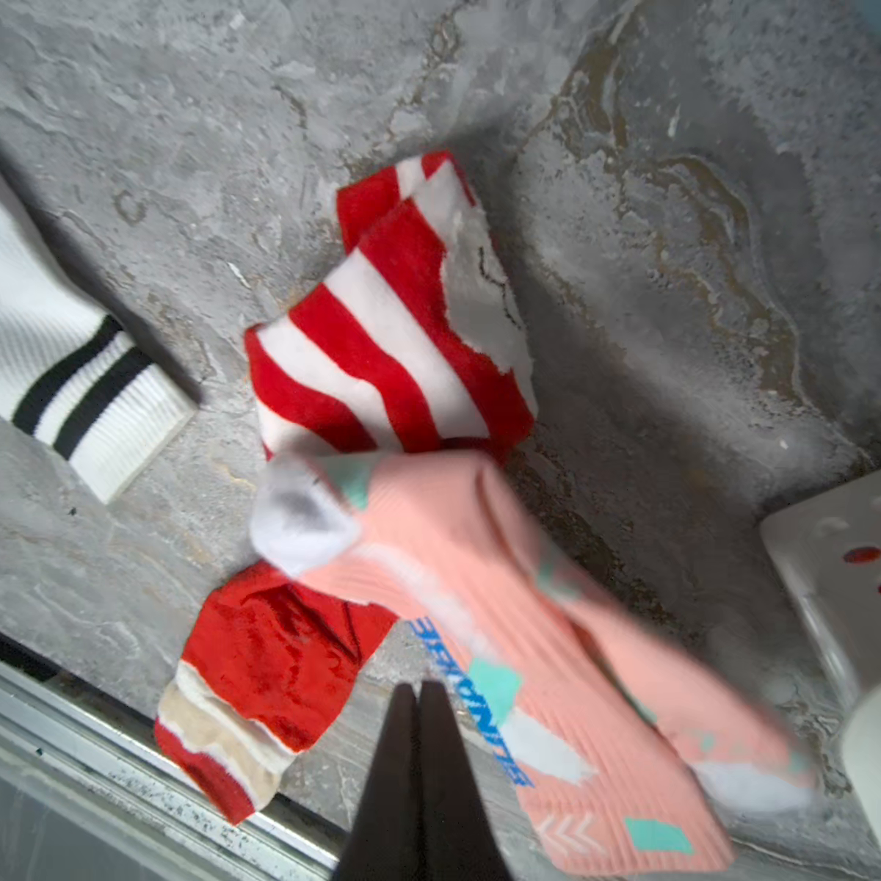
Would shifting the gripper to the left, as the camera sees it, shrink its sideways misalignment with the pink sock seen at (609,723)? no
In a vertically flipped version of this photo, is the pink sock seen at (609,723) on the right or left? right
